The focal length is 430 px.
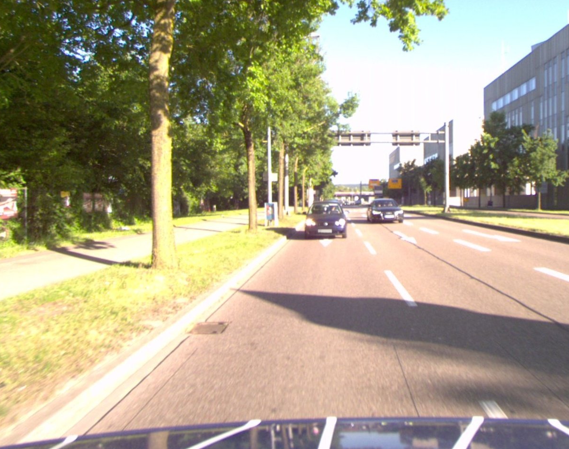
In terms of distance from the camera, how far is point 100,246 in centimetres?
1478

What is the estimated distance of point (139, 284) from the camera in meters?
8.41

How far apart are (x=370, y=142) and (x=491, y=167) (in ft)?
98.1

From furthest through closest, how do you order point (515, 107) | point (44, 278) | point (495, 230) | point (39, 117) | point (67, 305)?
1. point (515, 107)
2. point (495, 230)
3. point (39, 117)
4. point (44, 278)
5. point (67, 305)

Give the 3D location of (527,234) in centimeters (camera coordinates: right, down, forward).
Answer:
(916, 37, 1525)

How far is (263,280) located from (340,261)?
117 inches

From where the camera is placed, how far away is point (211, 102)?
41.3 ft

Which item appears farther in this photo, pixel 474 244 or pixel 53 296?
pixel 474 244

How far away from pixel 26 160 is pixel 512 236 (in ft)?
56.1

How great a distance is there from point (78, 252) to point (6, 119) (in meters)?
4.36

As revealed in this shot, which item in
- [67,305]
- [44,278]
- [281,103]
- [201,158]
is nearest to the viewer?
[67,305]

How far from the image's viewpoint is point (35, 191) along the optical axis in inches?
578

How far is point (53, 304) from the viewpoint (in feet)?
23.1

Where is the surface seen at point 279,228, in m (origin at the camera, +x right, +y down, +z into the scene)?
(-0.06, 0.16, 21.64)

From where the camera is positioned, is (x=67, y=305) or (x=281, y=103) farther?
(x=281, y=103)

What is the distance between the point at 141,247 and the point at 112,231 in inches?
251

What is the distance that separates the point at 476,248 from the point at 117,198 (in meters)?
17.6

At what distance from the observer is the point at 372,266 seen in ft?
34.4

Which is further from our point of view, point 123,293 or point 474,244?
point 474,244

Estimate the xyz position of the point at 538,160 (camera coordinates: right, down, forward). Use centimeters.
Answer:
(2745, -690, 4329)

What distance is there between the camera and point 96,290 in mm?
8157

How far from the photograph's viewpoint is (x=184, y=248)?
1364cm

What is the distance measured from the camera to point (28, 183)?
1556 cm
